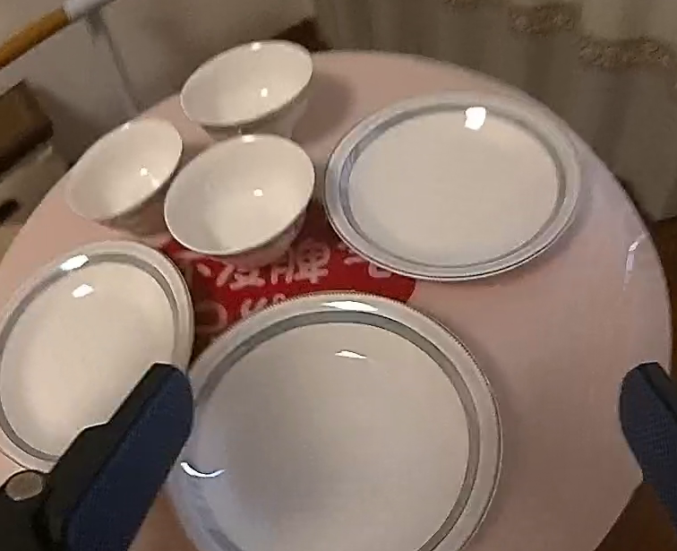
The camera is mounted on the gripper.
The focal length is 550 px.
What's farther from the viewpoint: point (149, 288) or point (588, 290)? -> point (149, 288)
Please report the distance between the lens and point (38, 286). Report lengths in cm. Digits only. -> 46.4
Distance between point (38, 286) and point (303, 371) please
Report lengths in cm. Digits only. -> 27.4
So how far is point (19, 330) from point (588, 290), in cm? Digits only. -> 48.4
